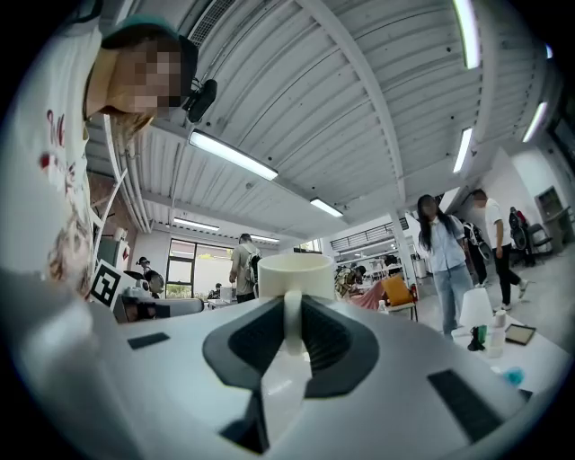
nearer the camera? the point at (225, 271) or the point at (345, 284) Answer: the point at (345, 284)
dist the point at (225, 271) to the point at (175, 243)? No need to be exact. Answer: 7 ft
Could you tell me how far apart the point at (287, 207) and the point at (167, 247) really are? No need to be exact. Answer: 15 ft
Estimate, in the real 3D scene, the distance from the point at (268, 216) to the point at (289, 215). No need to be exact. Answer: 2 ft
